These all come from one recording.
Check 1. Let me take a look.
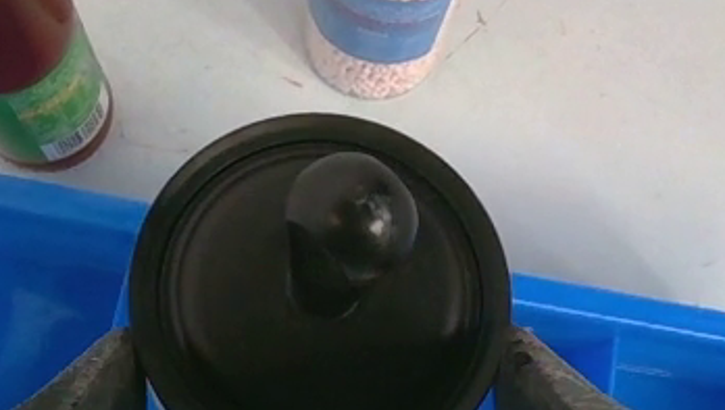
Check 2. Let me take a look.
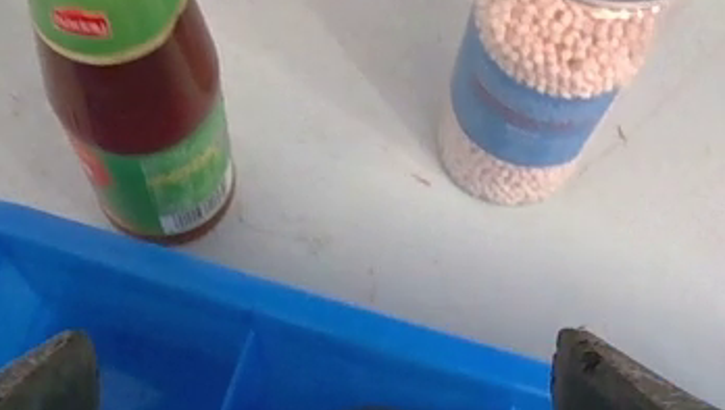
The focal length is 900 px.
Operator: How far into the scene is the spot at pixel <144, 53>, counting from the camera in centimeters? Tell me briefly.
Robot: Estimated at 23.5 centimetres.
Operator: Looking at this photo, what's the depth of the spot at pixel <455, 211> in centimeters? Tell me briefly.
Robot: It's 36.2 centimetres away.
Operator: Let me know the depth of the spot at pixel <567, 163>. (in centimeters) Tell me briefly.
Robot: Close to 33.7 centimetres.
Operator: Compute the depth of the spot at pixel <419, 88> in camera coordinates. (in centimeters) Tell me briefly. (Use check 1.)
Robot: That's 38.9 centimetres.
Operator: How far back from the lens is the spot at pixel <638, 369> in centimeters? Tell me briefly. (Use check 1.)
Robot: Around 35.1 centimetres.
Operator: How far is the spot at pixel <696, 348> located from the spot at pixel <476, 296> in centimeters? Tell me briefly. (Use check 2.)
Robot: It's about 8.7 centimetres.
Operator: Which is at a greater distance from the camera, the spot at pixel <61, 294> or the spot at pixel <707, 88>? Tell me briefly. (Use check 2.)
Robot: I'd go with the spot at pixel <707, 88>.
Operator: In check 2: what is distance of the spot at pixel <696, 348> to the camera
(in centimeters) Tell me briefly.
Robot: It's roughly 34.6 centimetres from the lens.
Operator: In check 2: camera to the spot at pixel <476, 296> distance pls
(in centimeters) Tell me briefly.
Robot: I'd estimate 34.9 centimetres.
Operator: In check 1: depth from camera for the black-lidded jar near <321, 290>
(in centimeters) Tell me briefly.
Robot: The camera is 11.8 centimetres from the black-lidded jar near <321, 290>.
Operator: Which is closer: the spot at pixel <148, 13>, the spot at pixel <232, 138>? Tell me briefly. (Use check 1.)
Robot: Pretty sure it's the spot at pixel <232, 138>.
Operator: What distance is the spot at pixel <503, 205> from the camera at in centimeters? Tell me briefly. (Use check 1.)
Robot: The camera is 37.9 centimetres from the spot at pixel <503, 205>.
